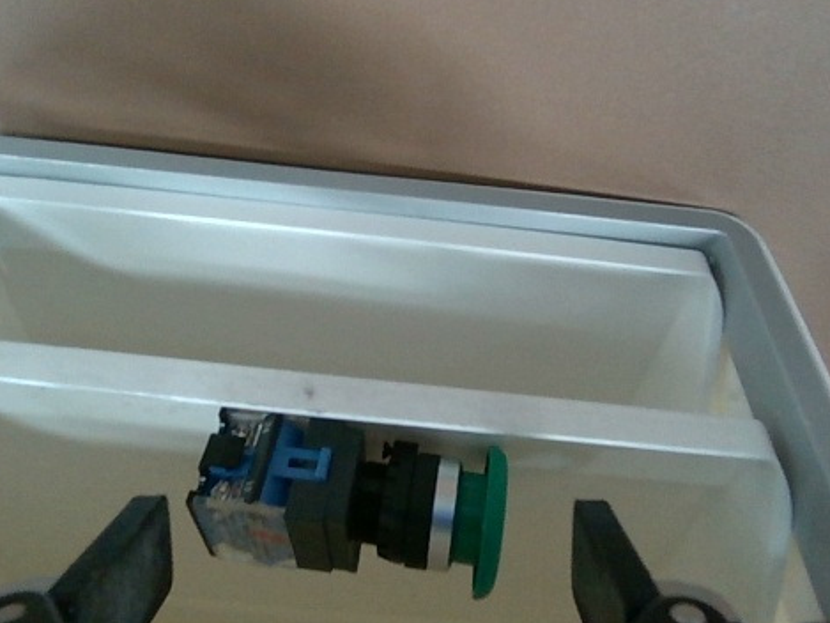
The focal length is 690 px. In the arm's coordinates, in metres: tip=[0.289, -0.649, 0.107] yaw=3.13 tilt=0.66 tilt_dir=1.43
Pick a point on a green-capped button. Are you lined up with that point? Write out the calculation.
Green-capped button: pixel (347, 492)
Spot straight below the gripper: (375, 507)
Offset right in the picture ≈ -0.007 m
Offset up in the picture ≈ 0.006 m
Picture right, in the arm's axes = (cos(yaw), sin(yaw)) = (cos(3.13), sin(3.13)) = (-1.000, 0.012)
Picture up, in the arm's axes = (-sin(yaw), cos(yaw)) = (-0.012, -1.000)
Move = offset right × picture right + offset up × picture up = -0.007 × (-1.000, 0.012) + 0.006 × (-0.012, -1.000) = (0.007, -0.006) m
Goal = tip + move = (0.289, -0.649) + (0.007, -0.006) = (0.296, -0.655) m
Length of the move = √(0.007² + (-0.006)²) = 0.009 m
Lined up (within 0.02 m)? 0.009 < 0.02, so yes
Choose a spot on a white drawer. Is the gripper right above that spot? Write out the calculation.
White drawer: pixel (321, 291)
Spot straight below the gripper: (375, 507)
Offset right in the picture ≈ -0.032 m
Offset up in the picture ≈ -0.011 m (as if seen from straight overhead; perspective puts the point's pixel above the landing spot)
Picture right, in the arm's axes = (cos(yaw), sin(yaw)) = (cos(3.13), sin(3.13)) = (-1.000, 0.012)
Picture up, in the arm's axes = (-sin(yaw), cos(yaw)) = (-0.012, -1.000)
Move = offset right × picture right + offset up × picture up = -0.032 × (-1.000, 0.012) + (-0.011) × (-0.012, -1.000) = (0.032, 0.011) m
Goal = tip + move = (0.289, -0.649) + (0.032, 0.011) = (0.321, -0.638) m
Length of the move = √(0.032² + 0.011²) = 0.034 m
Lined up (within 0.02 m)? 0.034 ≥ 0.02, so no
